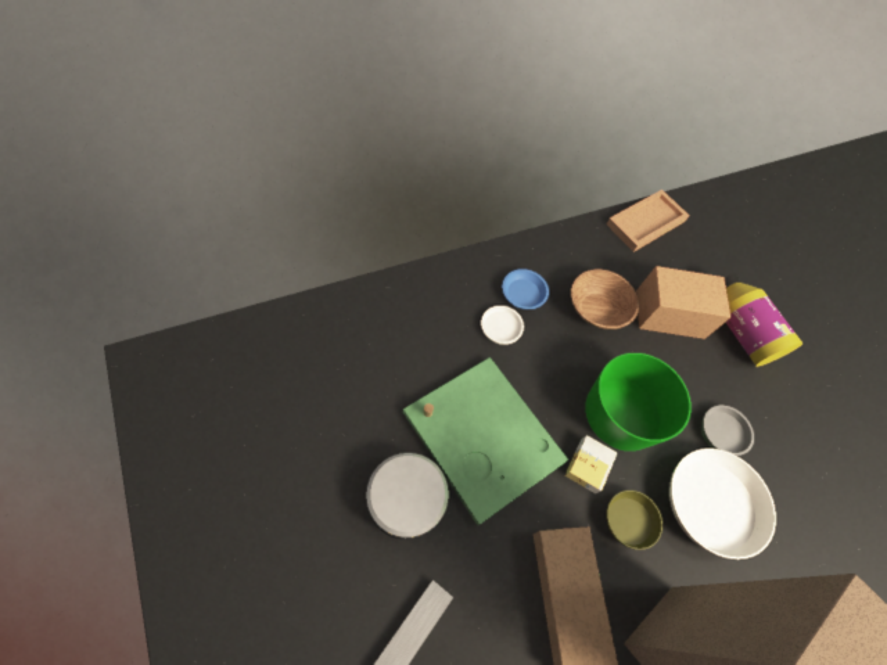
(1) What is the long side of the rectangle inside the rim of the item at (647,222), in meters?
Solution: 0.102
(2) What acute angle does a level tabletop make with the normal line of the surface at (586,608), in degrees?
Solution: 90
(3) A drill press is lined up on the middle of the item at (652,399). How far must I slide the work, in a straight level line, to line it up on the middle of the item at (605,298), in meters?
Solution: 0.150
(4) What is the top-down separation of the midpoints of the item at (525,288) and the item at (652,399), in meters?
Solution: 0.202
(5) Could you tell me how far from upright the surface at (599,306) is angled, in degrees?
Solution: 90
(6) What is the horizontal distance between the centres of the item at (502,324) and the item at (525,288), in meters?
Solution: 0.064
